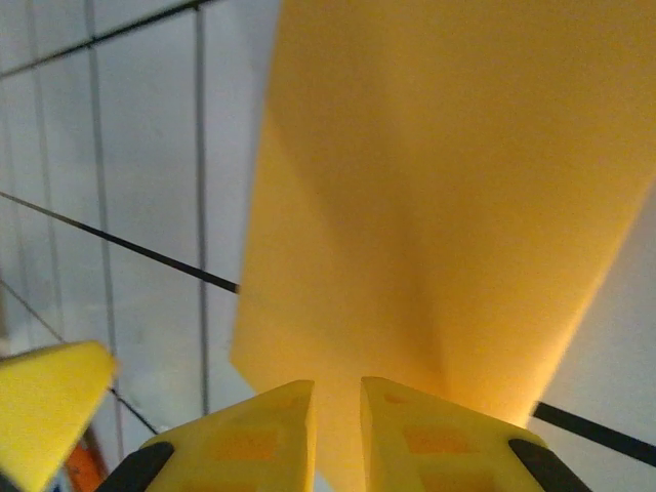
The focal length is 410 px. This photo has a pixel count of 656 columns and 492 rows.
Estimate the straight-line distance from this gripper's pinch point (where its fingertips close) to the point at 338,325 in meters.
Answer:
0.028

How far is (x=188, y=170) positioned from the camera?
0.161 m

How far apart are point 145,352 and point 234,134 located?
135mm

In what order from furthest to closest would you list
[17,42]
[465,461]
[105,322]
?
1. [17,42]
2. [105,322]
3. [465,461]

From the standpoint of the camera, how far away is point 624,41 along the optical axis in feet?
0.219

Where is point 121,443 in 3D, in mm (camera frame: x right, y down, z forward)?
(-131, 122, 255)

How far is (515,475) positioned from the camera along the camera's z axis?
5.4 centimetres

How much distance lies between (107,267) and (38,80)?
14.5 centimetres

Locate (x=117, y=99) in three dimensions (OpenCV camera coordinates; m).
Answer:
(-0.102, -0.073, 0.195)

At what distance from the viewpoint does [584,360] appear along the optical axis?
0.252 ft

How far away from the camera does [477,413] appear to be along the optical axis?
0.071 m

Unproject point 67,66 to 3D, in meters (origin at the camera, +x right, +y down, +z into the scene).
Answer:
(-0.151, -0.107, 0.232)

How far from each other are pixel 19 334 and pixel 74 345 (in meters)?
0.343

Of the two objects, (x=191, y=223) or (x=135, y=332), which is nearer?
(x=191, y=223)

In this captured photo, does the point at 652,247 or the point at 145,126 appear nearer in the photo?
the point at 652,247

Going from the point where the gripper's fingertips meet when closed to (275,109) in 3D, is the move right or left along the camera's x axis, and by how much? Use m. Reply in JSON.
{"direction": "left", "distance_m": 0.018}

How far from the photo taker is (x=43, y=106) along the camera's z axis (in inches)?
10.60

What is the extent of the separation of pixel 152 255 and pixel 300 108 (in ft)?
0.377

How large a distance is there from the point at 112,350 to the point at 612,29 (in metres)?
0.270

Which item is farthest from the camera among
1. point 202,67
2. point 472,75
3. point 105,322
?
point 105,322

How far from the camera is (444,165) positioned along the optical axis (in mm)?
90

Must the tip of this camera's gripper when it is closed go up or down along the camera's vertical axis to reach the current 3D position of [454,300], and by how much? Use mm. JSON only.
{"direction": "up", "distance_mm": 23}

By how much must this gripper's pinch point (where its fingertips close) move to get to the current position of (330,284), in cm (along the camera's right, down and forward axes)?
(-0.1, -2.5, 2.5)

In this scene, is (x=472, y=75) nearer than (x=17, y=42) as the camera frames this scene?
Yes

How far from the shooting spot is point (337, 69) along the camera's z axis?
0.106 m

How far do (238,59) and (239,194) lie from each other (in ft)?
0.143

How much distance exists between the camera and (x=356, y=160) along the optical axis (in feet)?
0.348
